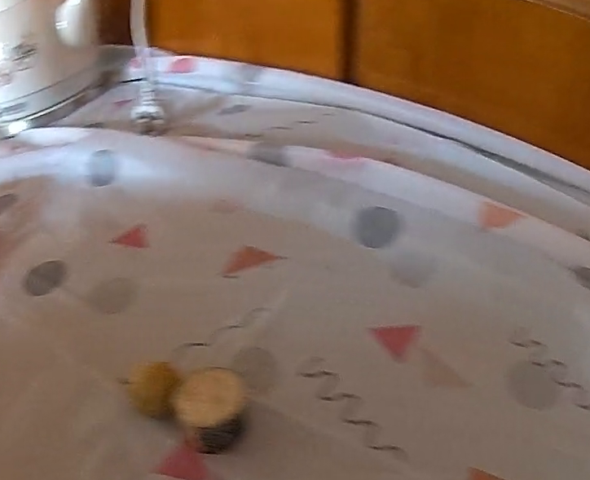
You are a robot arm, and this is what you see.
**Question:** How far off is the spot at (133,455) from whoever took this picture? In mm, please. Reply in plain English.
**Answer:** The depth is 210mm.

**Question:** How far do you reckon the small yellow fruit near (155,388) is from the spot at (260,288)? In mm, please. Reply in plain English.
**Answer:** 95mm or so.

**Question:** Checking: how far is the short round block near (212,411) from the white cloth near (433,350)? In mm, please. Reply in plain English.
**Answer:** Roughly 123mm.

